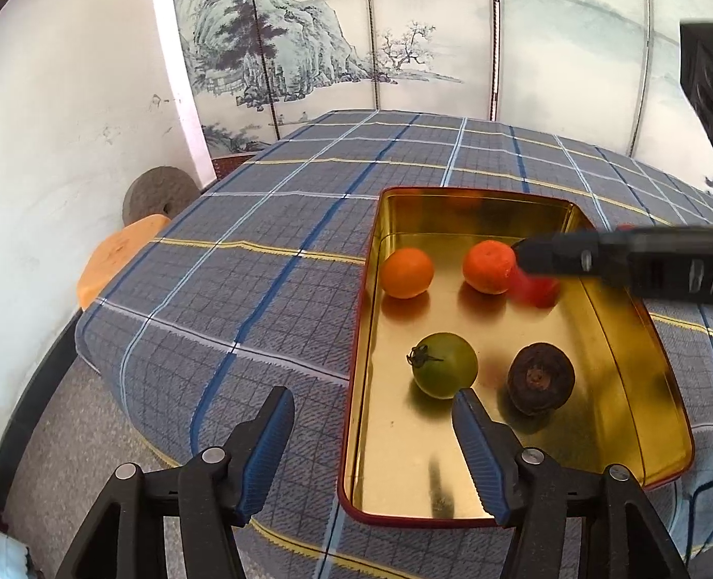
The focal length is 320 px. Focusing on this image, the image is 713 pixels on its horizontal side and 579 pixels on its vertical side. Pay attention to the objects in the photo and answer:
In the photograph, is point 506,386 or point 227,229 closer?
point 506,386

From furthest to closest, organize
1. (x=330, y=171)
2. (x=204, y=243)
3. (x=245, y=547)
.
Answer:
(x=330, y=171), (x=204, y=243), (x=245, y=547)

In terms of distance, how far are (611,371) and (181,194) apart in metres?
1.743

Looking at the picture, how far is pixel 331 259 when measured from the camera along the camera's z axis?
0.880 ft

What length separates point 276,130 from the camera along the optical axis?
133.5 cm

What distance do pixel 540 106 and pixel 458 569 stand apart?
42.50 inches

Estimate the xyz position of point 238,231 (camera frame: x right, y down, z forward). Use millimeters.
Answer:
(-127, -63, 321)

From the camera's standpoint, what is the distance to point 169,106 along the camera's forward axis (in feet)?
4.150

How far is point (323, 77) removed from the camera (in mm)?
1092

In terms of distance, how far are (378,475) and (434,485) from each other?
29 mm

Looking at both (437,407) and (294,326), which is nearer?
(437,407)

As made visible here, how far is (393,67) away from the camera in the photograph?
955 mm

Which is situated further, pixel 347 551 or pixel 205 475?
pixel 347 551

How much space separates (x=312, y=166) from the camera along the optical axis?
0.431 meters

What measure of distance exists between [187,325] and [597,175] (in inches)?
23.35

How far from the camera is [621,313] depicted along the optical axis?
6.29 inches

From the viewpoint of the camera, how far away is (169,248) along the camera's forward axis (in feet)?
1.058

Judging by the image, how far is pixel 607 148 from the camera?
2.337 ft

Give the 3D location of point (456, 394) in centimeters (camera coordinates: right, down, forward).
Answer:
(3.7, 3.8, 10.8)

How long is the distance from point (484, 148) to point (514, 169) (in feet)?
0.286

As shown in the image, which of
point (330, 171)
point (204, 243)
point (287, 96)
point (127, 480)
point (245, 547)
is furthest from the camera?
point (287, 96)

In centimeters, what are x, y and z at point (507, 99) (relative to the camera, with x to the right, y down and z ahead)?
(45.2, -59.7, 77.1)

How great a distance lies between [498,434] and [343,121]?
2.232 ft
